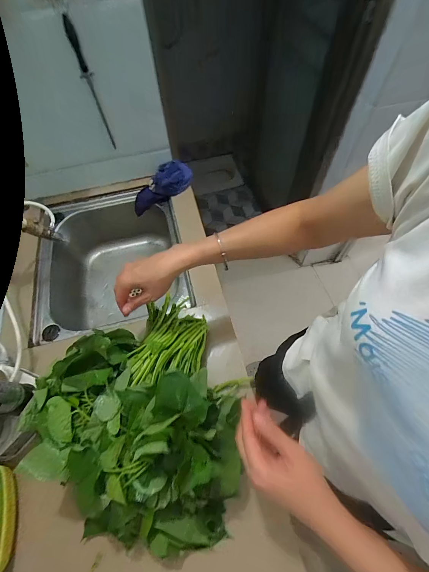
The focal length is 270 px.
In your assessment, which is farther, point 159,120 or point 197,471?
point 159,120

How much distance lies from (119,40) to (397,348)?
727mm

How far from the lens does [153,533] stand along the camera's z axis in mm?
373

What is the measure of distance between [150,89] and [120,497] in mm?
818

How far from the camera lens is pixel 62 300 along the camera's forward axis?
0.878 meters

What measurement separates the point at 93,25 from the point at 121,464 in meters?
0.758

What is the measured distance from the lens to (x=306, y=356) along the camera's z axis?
1.381ft

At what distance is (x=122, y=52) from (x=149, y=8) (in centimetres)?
9.5

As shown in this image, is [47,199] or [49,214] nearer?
[49,214]

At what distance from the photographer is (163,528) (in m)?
0.381

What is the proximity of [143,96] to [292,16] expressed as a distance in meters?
0.407

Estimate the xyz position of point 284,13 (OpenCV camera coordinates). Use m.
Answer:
(0.165, -0.648, 0.631)

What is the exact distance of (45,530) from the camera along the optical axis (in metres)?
0.534

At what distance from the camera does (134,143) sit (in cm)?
71.3

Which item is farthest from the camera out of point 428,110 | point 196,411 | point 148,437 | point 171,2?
point 171,2

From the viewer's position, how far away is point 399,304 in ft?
0.615

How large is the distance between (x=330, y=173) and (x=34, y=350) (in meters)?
1.197

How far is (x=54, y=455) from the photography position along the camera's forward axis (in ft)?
1.215

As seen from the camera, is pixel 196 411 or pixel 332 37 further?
pixel 332 37

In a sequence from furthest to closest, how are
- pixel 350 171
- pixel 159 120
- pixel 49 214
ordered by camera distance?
pixel 350 171 > pixel 159 120 > pixel 49 214

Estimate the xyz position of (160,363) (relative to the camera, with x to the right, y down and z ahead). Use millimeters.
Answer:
(-91, 131, 448)

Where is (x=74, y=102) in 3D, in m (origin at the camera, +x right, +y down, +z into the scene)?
(-0.304, -0.398, 0.577)

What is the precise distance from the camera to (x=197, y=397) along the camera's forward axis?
1.296 feet
